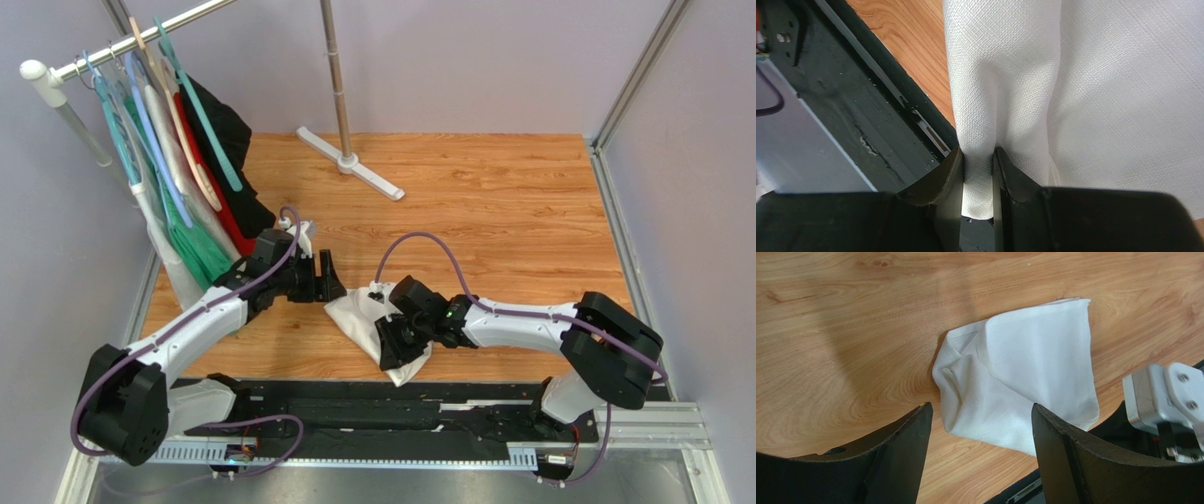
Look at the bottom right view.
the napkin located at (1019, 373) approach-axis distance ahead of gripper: 9.3 centimeters.
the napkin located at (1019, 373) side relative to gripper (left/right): Right.
